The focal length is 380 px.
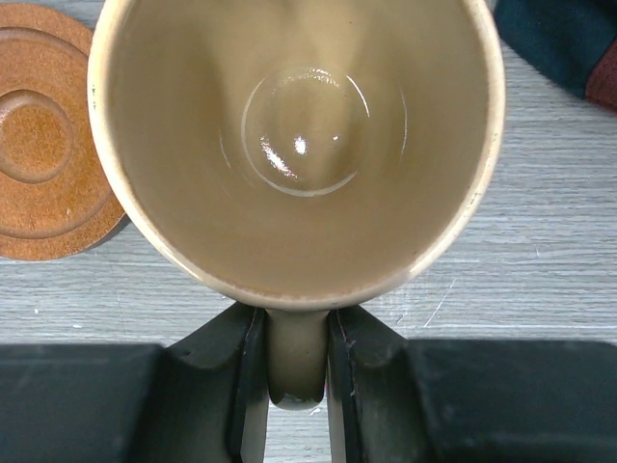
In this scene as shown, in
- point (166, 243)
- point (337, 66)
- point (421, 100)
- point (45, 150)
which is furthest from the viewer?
point (45, 150)

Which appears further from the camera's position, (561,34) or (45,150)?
(45,150)

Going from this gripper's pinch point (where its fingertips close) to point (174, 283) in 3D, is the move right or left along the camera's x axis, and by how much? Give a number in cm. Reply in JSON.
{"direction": "left", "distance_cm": 6.0}

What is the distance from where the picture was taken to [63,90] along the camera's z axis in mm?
163

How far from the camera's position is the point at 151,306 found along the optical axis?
185mm

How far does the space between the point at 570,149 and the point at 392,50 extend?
115 mm

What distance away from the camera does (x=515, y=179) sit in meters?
0.173

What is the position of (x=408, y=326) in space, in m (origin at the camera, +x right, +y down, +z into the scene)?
(0.051, 0.044, 0.184)

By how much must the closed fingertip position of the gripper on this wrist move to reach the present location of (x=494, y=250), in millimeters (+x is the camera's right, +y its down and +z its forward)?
(92, -11, 29)

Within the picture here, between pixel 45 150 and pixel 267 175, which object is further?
pixel 45 150

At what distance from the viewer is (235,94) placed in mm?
130

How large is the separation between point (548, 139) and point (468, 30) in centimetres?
11.7

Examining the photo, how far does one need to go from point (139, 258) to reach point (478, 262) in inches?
6.39

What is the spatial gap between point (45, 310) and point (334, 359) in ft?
0.545

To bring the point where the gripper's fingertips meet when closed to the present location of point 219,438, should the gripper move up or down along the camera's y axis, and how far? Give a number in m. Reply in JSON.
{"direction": "down", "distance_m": 0.017}

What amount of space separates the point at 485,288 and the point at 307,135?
113 mm

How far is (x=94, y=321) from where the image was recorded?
0.612 ft

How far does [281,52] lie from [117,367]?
12.1 centimetres

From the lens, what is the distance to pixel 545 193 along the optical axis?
174 mm

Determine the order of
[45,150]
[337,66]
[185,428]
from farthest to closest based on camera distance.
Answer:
[45,150], [337,66], [185,428]

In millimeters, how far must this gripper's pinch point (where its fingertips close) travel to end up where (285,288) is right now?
62

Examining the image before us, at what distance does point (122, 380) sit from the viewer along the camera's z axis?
3.5 cm

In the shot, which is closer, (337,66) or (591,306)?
(337,66)

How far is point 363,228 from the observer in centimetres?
11.1

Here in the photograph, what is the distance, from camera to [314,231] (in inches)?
4.76

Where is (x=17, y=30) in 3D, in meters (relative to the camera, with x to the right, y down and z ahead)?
(-0.121, -0.087, 0.159)

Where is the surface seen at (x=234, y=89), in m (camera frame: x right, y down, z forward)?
(-0.023, -0.050, 0.129)
